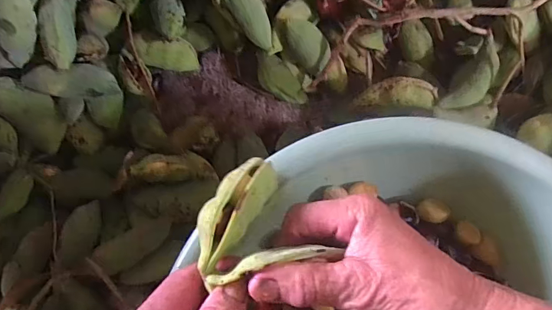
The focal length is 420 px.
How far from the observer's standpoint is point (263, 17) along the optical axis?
441mm

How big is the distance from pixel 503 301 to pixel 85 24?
1.567 ft

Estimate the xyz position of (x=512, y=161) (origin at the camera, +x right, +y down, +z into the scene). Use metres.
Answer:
(0.179, 0.005, 0.317)

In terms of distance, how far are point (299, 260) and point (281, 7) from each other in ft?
1.04

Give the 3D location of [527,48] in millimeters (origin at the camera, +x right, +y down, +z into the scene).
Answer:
(277, -117, 463)

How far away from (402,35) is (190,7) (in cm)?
24.6

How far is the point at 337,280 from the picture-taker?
22.3 cm

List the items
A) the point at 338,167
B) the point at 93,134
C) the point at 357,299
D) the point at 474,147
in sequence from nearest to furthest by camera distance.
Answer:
1. the point at 357,299
2. the point at 474,147
3. the point at 338,167
4. the point at 93,134

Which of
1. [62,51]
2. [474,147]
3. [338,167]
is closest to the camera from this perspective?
[474,147]

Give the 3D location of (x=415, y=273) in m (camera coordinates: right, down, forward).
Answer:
(0.072, 0.061, 0.218)

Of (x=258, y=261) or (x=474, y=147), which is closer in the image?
(x=258, y=261)

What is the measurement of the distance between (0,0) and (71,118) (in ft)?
0.41

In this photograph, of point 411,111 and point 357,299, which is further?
point 411,111

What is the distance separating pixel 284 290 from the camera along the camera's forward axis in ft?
0.73

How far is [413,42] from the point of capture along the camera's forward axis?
47.9 cm

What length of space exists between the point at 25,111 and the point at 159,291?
31.2cm

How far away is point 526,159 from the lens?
1.031 feet

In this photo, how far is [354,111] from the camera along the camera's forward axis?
1.501 feet

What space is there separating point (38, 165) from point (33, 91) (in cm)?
7.9

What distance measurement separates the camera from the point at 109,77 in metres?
0.44

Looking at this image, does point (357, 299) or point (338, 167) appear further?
point (338, 167)

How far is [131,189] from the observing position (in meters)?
0.42

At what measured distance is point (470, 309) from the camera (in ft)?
0.70
